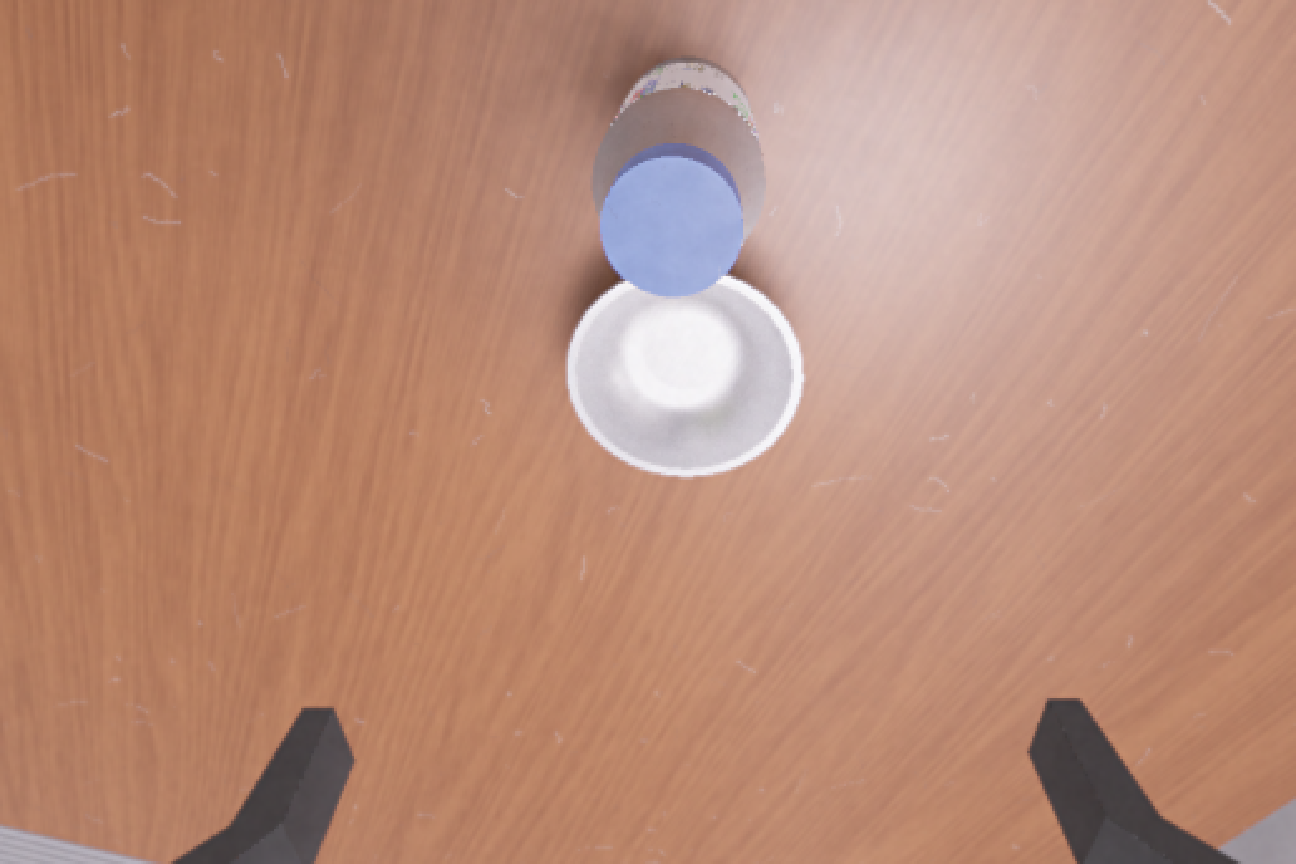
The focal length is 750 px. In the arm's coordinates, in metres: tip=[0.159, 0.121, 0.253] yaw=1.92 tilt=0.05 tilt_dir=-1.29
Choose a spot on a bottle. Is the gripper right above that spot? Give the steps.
Bottle: at (676, 184)
Where the gripper would land: (703, 279)
Error right in the picture ≈ -0.004 m
Error up in the picture ≈ 0.054 m
Picture right, in the arm's axes = (cos(yaw), sin(yaw)) = (cos(1.92), sin(1.92)) = (-0.342, 0.940)
Picture up, in the arm's axes = (-sin(yaw), cos(yaw)) = (-0.940, -0.342)
Move = error right × picture right + error up × picture up = -0.004 × (-0.342, 0.940) + 0.054 × (-0.940, -0.342) = (-0.049, -0.022) m
New position = tip + move = (0.159, 0.121) + (-0.049, -0.022) = (0.110, 0.099) m
Distance to move = √((-0.049)² + (-0.022)²) = 0.054 m
Lined up (within 0.02 m)? 0.054 ≥ 0.02, so no
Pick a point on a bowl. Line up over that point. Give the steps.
Bowl: at (684, 378)
Where the gripper would land: (703, 279)
Error right in the picture ≈ -0.008 m
Error up in the picture ≈ -0.048 m
Picture right, in the arm's axes = (cos(yaw), sin(yaw)) = (cos(1.92), sin(1.92)) = (-0.342, 0.940)
Picture up, in the arm's axes = (-sin(yaw), cos(yaw)) = (-0.940, -0.342)
Move = error right × picture right + error up × picture up = -0.008 × (-0.342, 0.940) + (-0.048) × (-0.940, -0.342) = (0.048, 0.009) m
New position = tip + move = (0.159, 0.121) + (0.048, 0.009) = (0.207, 0.130) m
Distance to move = √(0.048² + 0.009²) = 0.049 m
Lined up to begin with (within 0.02 m)? 0.049 ≥ 0.02, so no
